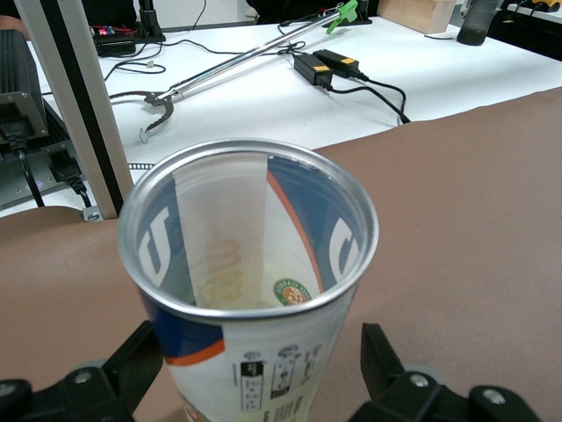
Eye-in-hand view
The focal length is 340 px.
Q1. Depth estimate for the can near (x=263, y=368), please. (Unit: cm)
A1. 10.0 cm

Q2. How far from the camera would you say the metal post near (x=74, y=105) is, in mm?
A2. 276 mm

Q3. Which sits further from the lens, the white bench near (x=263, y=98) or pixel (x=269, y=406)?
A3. the white bench near (x=263, y=98)

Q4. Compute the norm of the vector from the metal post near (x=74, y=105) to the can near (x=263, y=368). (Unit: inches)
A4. 10.9 in

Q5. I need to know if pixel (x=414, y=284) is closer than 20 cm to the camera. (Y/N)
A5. N

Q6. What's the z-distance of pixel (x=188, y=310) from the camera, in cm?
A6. 8.5 cm

